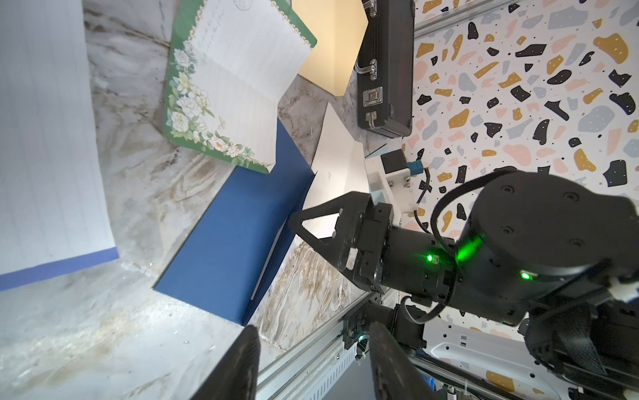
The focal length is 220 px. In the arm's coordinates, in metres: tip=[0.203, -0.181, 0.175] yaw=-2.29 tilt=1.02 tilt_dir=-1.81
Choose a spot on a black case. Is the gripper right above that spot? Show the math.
Black case: pixel (384, 114)
Spot straight below the gripper: (156, 265)
Gap right in the picture ≈ 0.363 m
Gap up in the picture ≈ 0.197 m
Picture right, in the arm's axes = (cos(yaw), sin(yaw)) = (cos(-2.29), sin(-2.29)) = (-0.659, -0.752)
Picture up, in the arm's axes = (-sin(yaw), cos(yaw)) = (0.752, -0.659)
Move = gap right * picture right + gap up * picture up = 0.363 * (-0.659, -0.752) + 0.197 * (0.752, -0.659) = (-0.091, -0.403) m
Goal = tip + move = (0.203, -0.181) + (-0.091, -0.403) = (0.112, -0.584) m
Distance to move = sqrt((-0.091)^2 + (-0.403)^2) = 0.413 m
Lined up (within 0.02 m)? 0.413 >= 0.02, so no
